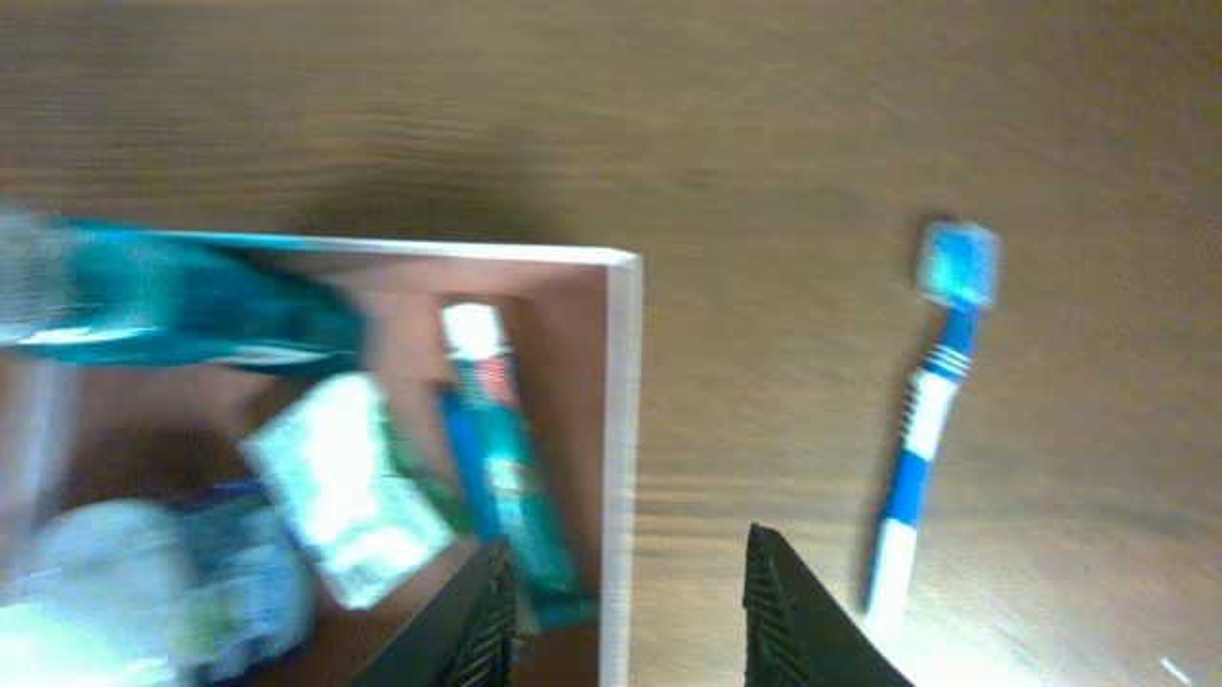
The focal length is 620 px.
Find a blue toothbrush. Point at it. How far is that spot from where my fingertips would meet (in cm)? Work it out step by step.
Where the fingertips would meet: at (604, 569), depth ≈ 9.5 cm
Blue toothbrush: at (957, 275), depth ≈ 29.0 cm
Ahead = object depth − fingertip depth = 29.0 − 9.5 = 19.5 cm
Right of the fingertips ≈ 16.6 cm
Down from the fingertips ≈ -6.6 cm
Total distance = √(ahead² + right² + down²) = √(19.5² + 16.6² + (-6.6)²) = 26.4 cm
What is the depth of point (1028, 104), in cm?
30.6
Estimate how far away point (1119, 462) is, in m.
0.286
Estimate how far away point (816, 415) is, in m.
0.288
